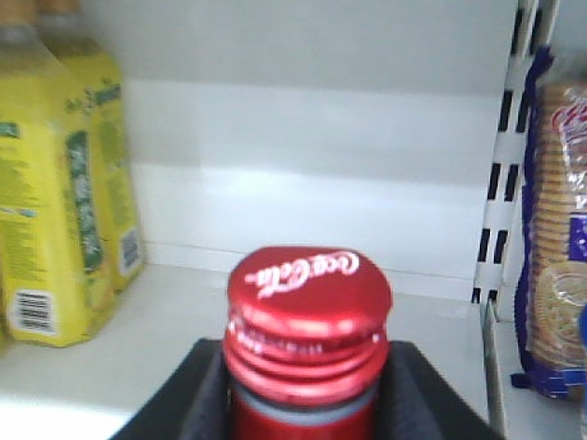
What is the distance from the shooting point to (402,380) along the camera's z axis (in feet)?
0.321

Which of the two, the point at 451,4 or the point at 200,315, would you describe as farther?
the point at 200,315

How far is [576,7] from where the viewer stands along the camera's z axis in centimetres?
37.1

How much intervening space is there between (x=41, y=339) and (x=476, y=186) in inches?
12.21

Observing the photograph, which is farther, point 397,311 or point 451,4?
point 397,311

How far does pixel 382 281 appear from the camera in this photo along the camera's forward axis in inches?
4.02

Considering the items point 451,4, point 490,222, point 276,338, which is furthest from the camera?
point 490,222

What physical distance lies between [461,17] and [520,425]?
9.78 inches

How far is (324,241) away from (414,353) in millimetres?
378

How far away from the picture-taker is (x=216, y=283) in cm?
49.7

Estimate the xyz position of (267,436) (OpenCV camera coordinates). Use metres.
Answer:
(-0.003, 0.028, 0.082)

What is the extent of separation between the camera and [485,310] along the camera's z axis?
0.468 metres

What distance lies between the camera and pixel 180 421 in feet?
0.275

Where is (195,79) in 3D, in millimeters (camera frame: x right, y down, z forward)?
(-70, -100, 454)

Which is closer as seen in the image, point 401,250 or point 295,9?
point 295,9

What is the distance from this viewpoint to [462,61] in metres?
0.408

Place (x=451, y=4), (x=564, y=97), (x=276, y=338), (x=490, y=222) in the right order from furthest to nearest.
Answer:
(x=490, y=222)
(x=451, y=4)
(x=564, y=97)
(x=276, y=338)

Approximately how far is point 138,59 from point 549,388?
34.8cm

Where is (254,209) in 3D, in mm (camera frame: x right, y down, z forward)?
(-30, -8, 487)

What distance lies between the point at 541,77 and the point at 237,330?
326 mm

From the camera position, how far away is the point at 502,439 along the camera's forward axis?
80 mm

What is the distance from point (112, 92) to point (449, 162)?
240 mm

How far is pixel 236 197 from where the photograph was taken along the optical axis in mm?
486
